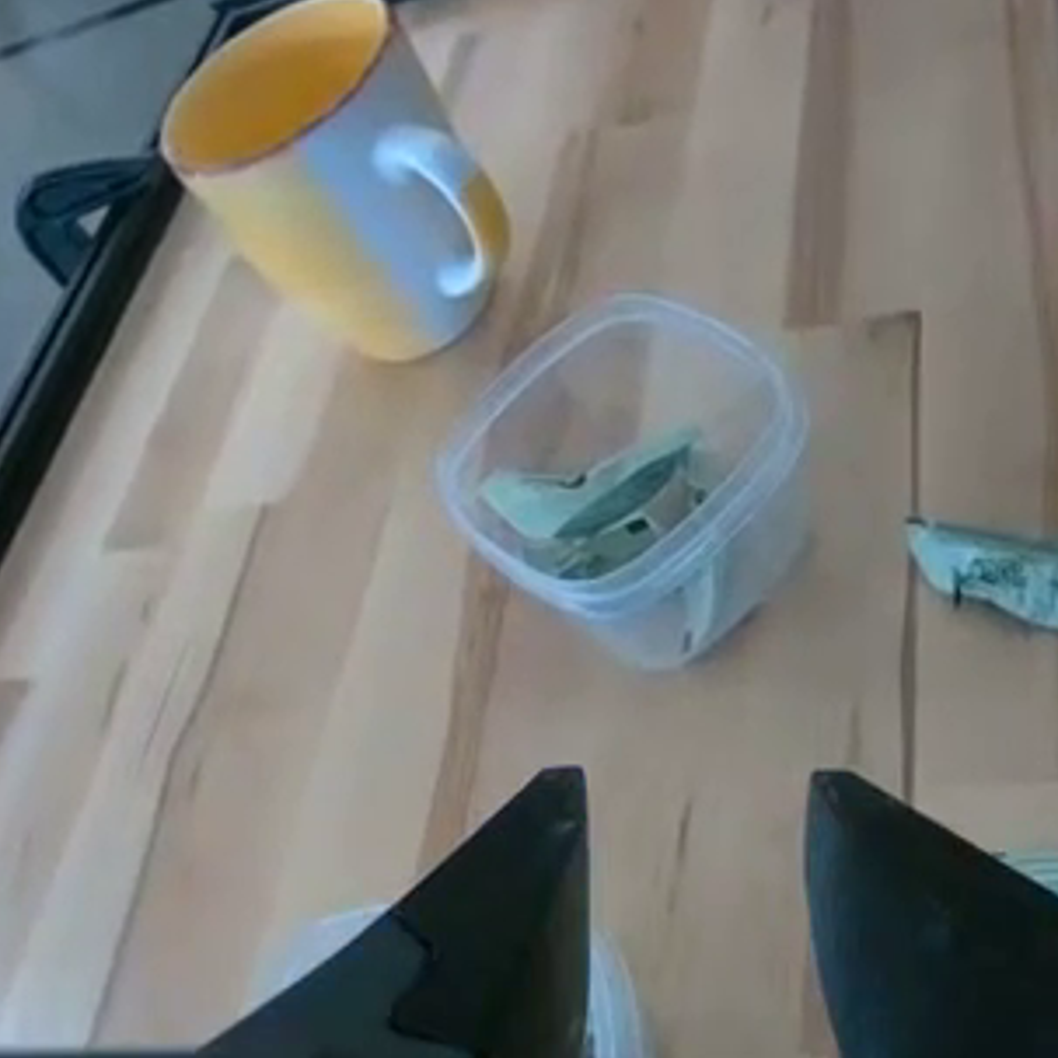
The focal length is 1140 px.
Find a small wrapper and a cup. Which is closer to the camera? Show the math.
Small wrapper: pixel (1056, 581), depth ≈ 27.1 cm
Cup: pixel (312, 144), depth ≈ 33.3 cm
Comparison: 27.1 < 33.3
Closer to the camera: small wrapper
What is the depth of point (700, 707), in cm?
30.1
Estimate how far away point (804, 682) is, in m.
0.292
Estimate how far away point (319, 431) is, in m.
0.420
